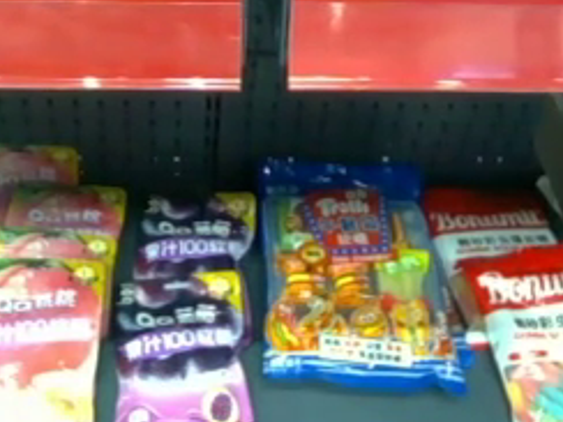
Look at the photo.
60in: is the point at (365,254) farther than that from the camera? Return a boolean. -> False
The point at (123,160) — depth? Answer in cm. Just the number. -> 76.3
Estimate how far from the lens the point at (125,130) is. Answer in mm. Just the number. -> 741
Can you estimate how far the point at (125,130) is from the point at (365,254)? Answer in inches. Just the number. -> 10.2
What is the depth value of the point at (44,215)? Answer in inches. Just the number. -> 27.8
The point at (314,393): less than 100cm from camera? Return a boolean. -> True
